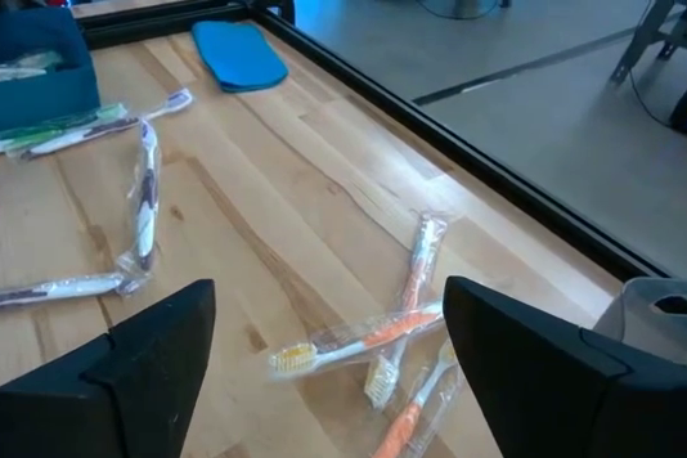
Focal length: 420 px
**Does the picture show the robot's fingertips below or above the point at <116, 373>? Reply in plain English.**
In the picture, the robot's fingertips are above the point at <116, 373>.

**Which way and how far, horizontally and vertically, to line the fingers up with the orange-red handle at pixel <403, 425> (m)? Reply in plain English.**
The in-plane displacement between the gripper axis and the orange-red handle at pixel <403, 425> amounts to 0.051 m right and 0.142 m down.

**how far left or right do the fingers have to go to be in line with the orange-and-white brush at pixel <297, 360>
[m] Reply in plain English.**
Measured sideways from the fingers, the position of the orange-and-white brush at pixel <297, 360> is 0.012 m left.

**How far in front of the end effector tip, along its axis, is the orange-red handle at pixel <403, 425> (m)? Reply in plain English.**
Along the tool axis, the orange-red handle at pixel <403, 425> sits beyond the tool tip by 0.096 m.

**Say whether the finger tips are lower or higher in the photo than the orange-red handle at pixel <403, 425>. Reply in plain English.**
In the photo, the finger tips appear higher than the orange-red handle at pixel <403, 425>.

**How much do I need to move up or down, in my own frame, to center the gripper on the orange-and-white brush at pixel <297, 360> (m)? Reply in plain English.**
The gripper's vertical error to the orange-and-white brush at pixel <297, 360>, expressed in its own frame, is 0.107 m down.

